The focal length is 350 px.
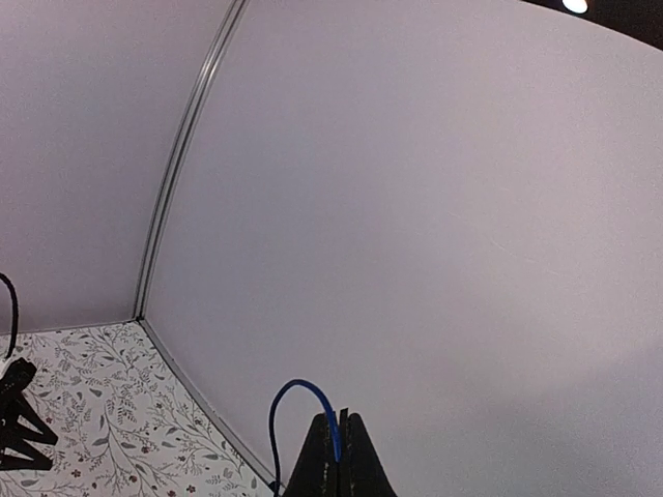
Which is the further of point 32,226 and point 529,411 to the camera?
point 32,226

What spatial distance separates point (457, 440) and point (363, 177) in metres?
0.410

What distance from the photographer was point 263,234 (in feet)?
2.090

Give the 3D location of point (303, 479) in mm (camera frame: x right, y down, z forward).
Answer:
(-6, 48, 62)

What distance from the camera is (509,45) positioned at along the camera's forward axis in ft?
1.267

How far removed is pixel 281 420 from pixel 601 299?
56.9 centimetres

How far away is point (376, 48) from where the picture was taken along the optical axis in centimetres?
50.6

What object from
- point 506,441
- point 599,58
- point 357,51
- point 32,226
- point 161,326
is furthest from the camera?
point 161,326

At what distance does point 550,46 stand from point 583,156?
15.7 centimetres

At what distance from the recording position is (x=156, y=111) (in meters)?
0.715

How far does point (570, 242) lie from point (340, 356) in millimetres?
372

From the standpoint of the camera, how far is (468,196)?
431 mm

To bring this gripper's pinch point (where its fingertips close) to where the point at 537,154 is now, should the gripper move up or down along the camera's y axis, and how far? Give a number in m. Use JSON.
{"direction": "up", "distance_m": 0.165}

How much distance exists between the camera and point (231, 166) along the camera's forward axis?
2.283 ft

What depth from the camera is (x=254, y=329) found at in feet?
2.129

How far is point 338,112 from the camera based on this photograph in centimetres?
54.9

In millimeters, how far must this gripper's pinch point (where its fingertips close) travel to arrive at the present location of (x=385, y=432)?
467

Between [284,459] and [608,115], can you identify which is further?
[284,459]

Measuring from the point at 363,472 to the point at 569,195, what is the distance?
1.367 feet

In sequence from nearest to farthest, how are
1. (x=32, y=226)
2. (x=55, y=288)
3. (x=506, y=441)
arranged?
(x=506, y=441) → (x=32, y=226) → (x=55, y=288)

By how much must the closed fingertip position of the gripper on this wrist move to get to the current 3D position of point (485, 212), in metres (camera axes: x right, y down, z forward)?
(0.192, -0.095, 0.325)

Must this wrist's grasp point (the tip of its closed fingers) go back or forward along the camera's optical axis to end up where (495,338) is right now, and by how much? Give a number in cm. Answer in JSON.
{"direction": "forward", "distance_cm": 31.4}

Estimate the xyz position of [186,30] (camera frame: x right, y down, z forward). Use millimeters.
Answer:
(-335, -496, 660)

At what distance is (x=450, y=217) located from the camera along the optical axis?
1.462ft

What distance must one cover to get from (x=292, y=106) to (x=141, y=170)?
42.4 centimetres

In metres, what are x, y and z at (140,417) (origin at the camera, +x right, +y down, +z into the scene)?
(-0.396, 0.353, 0.595)

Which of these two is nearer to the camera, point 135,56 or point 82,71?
point 82,71
